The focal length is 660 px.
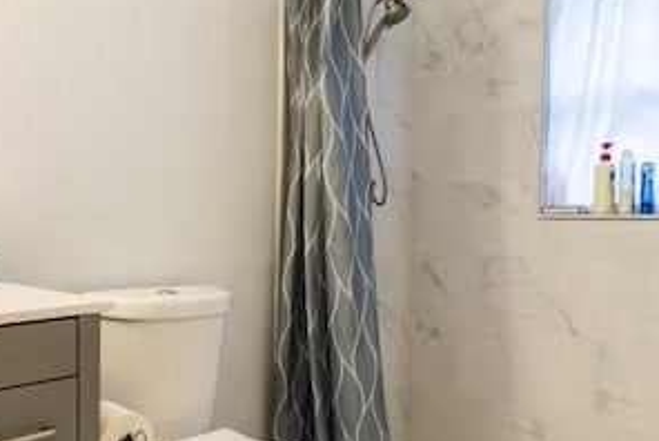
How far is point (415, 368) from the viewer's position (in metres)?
2.92

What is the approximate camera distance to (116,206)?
5.74 ft

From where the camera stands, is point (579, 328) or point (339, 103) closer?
point (339, 103)

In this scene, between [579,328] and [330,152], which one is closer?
[330,152]

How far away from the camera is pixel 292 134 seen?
223 cm

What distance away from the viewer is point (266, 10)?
7.34ft

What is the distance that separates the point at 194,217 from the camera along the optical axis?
6.55 feet

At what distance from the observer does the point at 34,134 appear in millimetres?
1549

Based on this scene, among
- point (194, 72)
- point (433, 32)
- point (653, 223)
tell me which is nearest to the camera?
point (194, 72)

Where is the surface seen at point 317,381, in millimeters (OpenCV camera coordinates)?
(-49, 514, 2119)

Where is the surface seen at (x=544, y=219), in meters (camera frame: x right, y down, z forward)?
(0.76, 0.00, 2.67)

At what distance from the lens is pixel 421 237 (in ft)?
9.62

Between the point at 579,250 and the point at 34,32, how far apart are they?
199 cm

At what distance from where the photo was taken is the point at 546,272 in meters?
2.67

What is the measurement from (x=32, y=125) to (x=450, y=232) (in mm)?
1808

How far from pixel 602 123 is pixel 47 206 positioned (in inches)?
77.3

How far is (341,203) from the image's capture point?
209 cm

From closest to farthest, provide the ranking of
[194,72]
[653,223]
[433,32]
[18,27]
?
[18,27]
[194,72]
[653,223]
[433,32]

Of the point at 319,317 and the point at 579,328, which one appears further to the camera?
the point at 579,328

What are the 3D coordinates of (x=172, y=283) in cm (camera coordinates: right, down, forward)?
(-47, 19, 191)

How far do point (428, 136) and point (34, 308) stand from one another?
7.15 feet

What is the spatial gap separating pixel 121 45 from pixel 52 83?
0.84 feet

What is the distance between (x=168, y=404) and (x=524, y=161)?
171 cm
